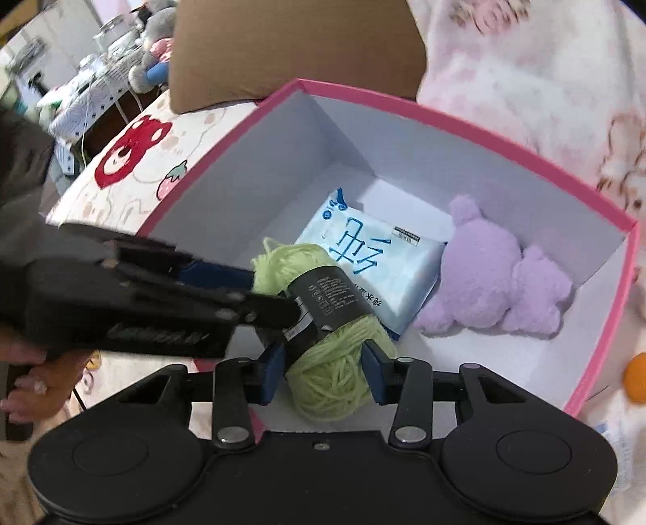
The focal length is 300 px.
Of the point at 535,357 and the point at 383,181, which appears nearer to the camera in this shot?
the point at 535,357

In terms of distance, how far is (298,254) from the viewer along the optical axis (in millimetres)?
201

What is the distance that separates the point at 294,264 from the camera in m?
0.195

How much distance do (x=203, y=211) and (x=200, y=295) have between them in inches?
6.03

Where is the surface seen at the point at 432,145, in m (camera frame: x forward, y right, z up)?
(0.186, 0.078, 0.095)

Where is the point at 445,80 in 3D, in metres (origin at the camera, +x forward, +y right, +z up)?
(0.186, 0.099, 0.158)

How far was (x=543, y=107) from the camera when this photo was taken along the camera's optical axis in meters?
0.137

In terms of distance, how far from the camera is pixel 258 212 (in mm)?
289

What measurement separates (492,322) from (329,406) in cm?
12.4

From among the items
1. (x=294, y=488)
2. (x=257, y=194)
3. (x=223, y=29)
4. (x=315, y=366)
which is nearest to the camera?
(x=294, y=488)

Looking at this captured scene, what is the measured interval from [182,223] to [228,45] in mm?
346

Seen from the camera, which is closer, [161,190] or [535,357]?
[535,357]

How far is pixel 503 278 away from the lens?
0.175 meters

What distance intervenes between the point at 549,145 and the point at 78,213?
776 mm

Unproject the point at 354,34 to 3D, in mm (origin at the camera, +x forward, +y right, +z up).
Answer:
(249, 36, 271)

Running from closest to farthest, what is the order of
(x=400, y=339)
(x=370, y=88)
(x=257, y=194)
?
(x=400, y=339) < (x=257, y=194) < (x=370, y=88)

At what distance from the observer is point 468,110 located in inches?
6.81

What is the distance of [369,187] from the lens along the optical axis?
0.931 ft

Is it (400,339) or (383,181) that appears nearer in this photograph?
(400,339)

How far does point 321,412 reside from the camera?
0.166m

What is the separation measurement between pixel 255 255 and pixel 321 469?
264mm

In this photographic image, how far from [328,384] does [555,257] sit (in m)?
0.179

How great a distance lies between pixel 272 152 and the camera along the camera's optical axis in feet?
0.854
